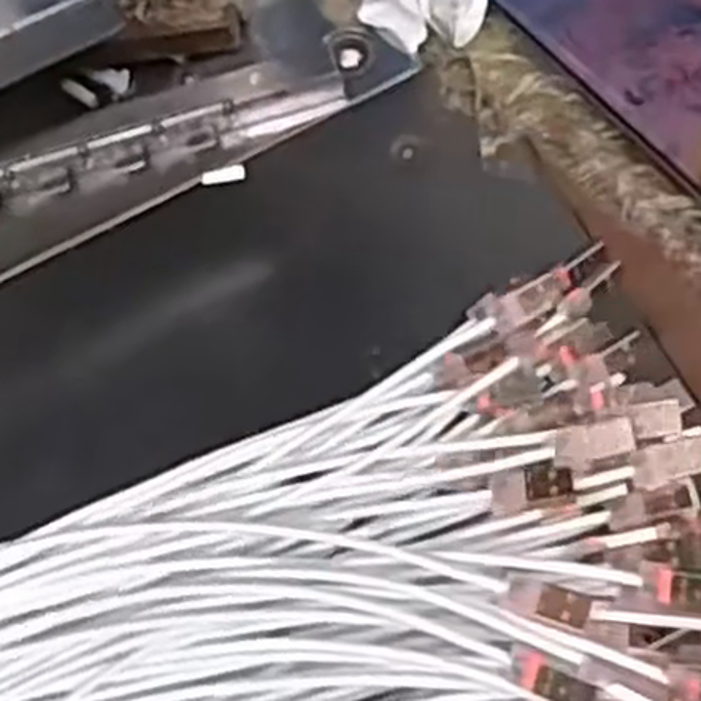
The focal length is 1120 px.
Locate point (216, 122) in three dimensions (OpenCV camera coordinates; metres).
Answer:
(-0.051, -0.088, 0.430)

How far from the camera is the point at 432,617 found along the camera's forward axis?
1.159 feet

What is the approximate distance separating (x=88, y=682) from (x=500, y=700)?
0.127m

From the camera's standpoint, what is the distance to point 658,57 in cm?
40.6

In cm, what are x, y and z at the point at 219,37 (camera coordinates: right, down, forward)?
(-5.1, -12.2, 43.0)

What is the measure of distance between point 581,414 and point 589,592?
0.188ft

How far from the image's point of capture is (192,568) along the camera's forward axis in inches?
14.96

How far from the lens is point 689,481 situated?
0.358m

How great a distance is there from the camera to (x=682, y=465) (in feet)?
1.182

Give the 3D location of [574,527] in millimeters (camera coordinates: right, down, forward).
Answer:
(71, 55, 360)

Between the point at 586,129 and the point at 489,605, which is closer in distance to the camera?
the point at 489,605

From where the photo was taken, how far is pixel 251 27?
463mm

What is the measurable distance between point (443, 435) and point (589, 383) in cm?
5.2

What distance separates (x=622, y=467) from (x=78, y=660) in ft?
0.595

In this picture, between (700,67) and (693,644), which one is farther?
(700,67)

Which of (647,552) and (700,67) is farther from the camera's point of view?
(700,67)

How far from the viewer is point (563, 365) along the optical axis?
0.377 metres

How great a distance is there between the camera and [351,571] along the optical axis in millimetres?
363

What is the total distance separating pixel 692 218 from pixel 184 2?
0.665 ft

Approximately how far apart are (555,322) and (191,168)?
0.159 meters

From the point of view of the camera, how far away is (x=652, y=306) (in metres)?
0.395
